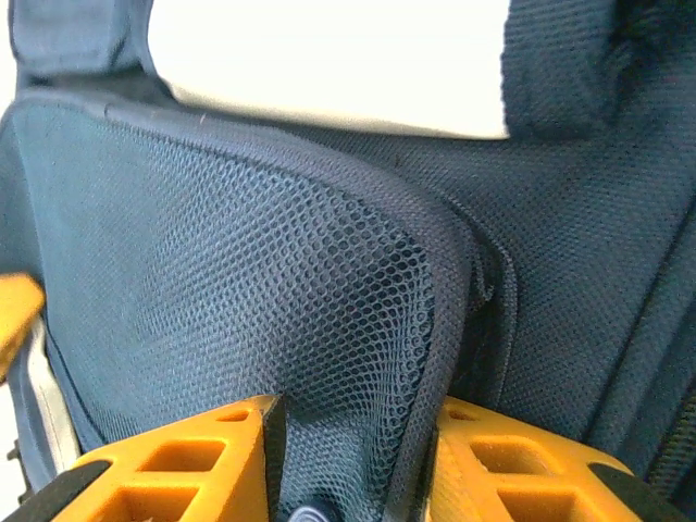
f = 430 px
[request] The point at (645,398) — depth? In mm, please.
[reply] about 72 mm
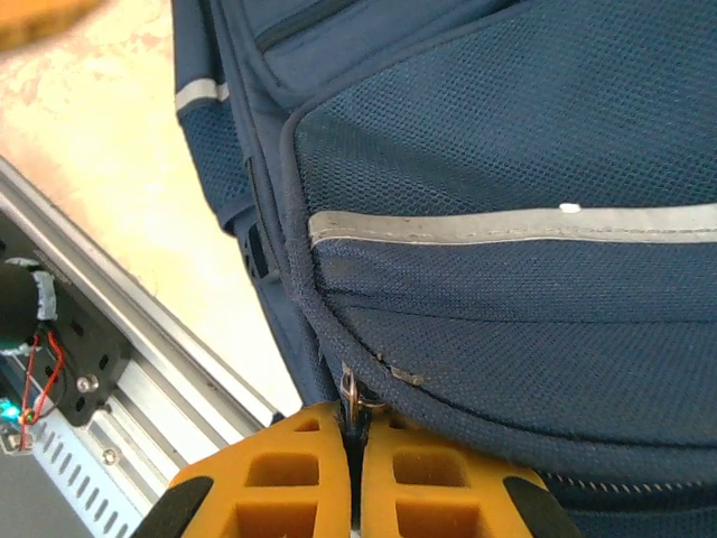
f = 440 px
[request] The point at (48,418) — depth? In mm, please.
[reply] about 317 mm
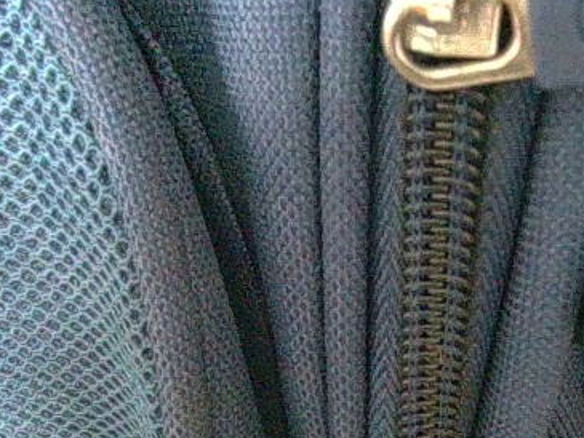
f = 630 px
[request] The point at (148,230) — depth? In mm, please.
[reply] about 68 mm
